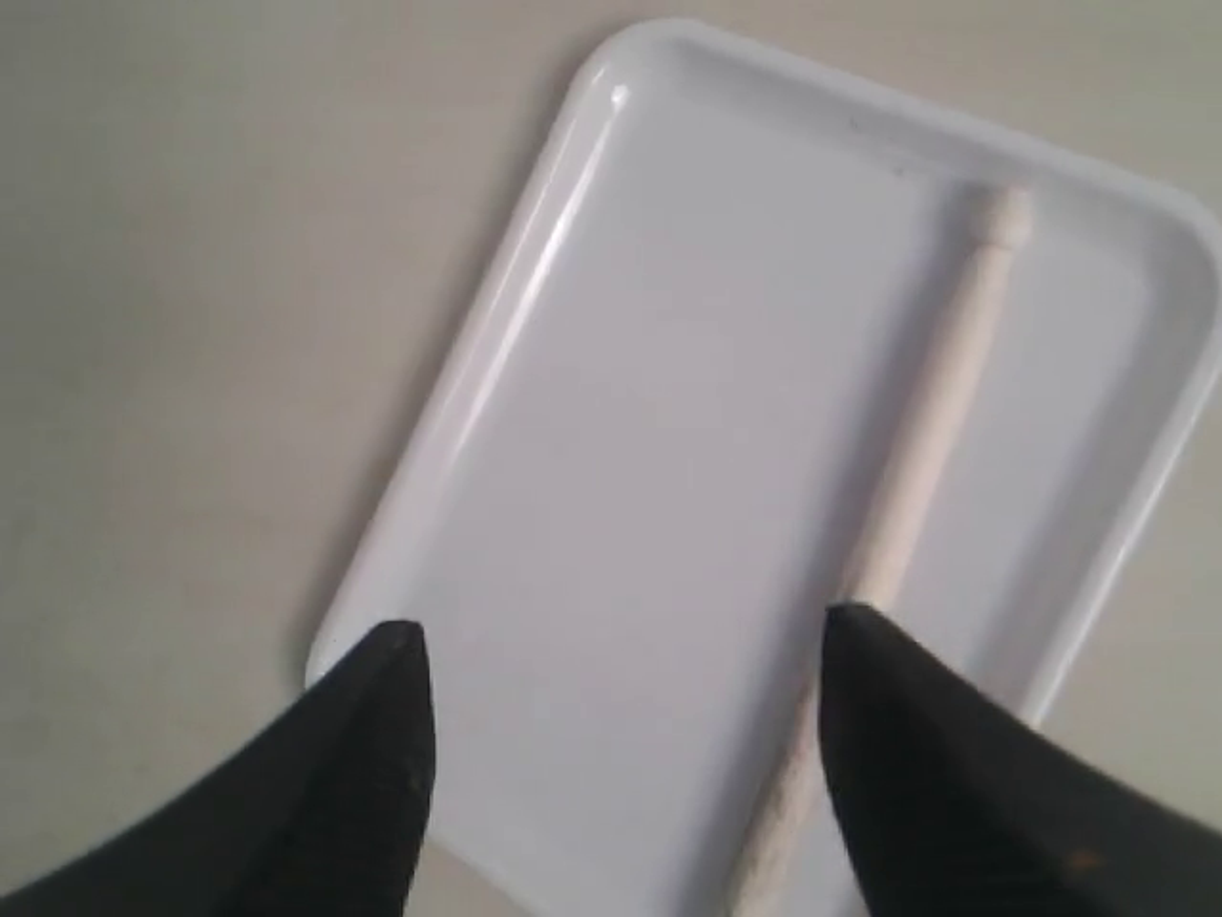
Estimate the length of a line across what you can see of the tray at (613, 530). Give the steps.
Real span ≈ 19.8 cm
Opposite edges: (448, 365), (1073, 654)
Apparent span = √((1073 - 448)² + (654 - 365)²) = 689 px
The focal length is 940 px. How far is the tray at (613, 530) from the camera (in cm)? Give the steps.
Depth = focal length · real span / apparent span = 940 · 19.8 / 689 = 27.0 cm
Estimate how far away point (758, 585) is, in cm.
27.5
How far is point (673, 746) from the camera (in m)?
0.28
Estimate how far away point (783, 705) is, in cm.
27.0
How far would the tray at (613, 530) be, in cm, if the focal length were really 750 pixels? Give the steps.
Depth = focal length · real span / apparent span = 750 · 19.8 / 689 = 21.6 cm
